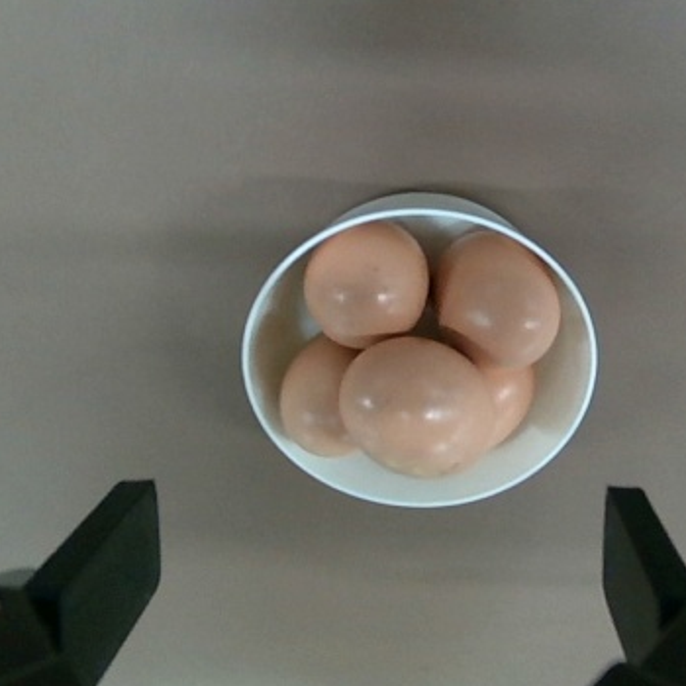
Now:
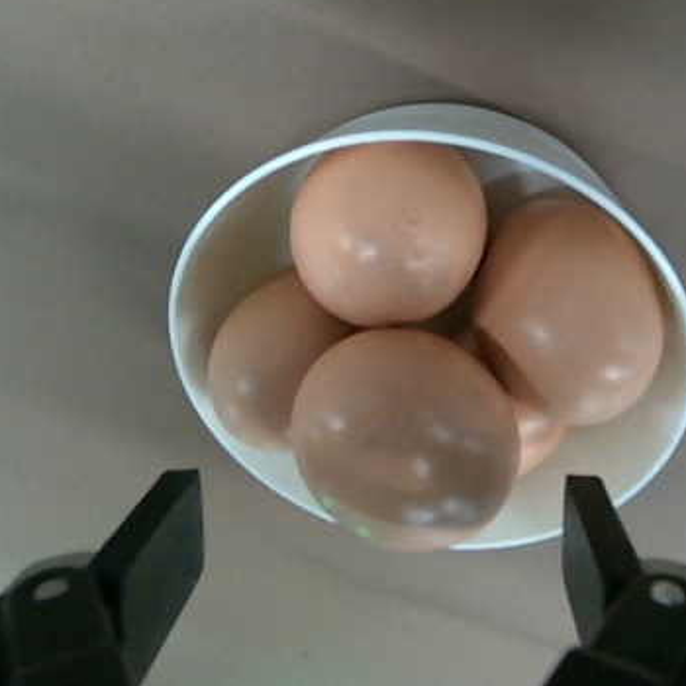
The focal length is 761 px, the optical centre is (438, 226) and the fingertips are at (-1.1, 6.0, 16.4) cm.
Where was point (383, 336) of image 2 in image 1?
[381, 345]
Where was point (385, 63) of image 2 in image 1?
[335, 186]
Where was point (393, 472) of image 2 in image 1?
[416, 424]
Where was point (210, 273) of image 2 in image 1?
[265, 353]
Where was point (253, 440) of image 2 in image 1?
[327, 451]
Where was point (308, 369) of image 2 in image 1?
[341, 382]
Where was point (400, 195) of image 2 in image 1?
[365, 257]
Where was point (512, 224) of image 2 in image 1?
[445, 258]
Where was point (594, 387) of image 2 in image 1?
[521, 337]
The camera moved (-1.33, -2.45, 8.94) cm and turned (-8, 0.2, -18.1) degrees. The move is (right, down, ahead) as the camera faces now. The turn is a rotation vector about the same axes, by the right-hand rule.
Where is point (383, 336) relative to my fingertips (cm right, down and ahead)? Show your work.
Same point in image 1: (381, 345)
Lens distortion: small
Without the rotation = (381, 345) rotated by (8, -0.2, 18.1) degrees = (362, 216)
Disparity in y = 216 - 336 = -120 px
Pixels from centre = 216 - 226 = -10 px
Depth = (focal length * move down - pixels from centre * move ahead) / disparity = (761 * (-2.45) - (-10) * 8.94) / (-120) = (-1864.45 - (-89.4)) / (-120) = -1775.05 / (-120) = 14.8 cm
Right of the camera = (x - centre x) * depth / focal length = (383 - 438) * 14.8 / 761 = -1.1 cm
Down from the camera = (y - centre y) * depth / focal length = (336 - 226) * 14.8 / 761 = 2.1 cm
From the fingertips = (right, down, depth) - fingertips = (-1.1, 2.1, 14.8) - (-1.1, 6.0, 16.4) = (0.0, -3.9, -1.6) cm
Is that point where the fingertips would close? no
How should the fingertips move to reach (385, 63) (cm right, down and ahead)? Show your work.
Same point in image 1: (335, 186)
Lens distortion: small
Without the rotation = (335, 186) rotated by (8, -0.2, 18.1) degrees = (365, 48)
Disparity in x = 365 - 385 = -20 px
Pixels from centre = 365 - 438 = -73 px
Depth = (focal length * move right - pixels from centre * move ahead) / disparity = (761 * (-1.33) - (-73) * 8.94) / (-20) = (-1012.13 - (-652.62)) / (-20) = -359.51 / (-20) = 18.0 cm
Right of the camera = (x - centre x) * depth / focal length = (385 - 438) * 18.0 / 761 = -1.3 cm
Down from the camera = (y - centre y) * depth / focal length = (63 - 226) * 18.0 / 761 = -3.9 cm
From the fingertips = (right, down, depth) - fingertips = (-1.3, -3.9, 18.0) - (-1.1, 6.0, 16.4) = (-0.2, -9.9, 1.6) cm
Is that point where the fingertips would close? no
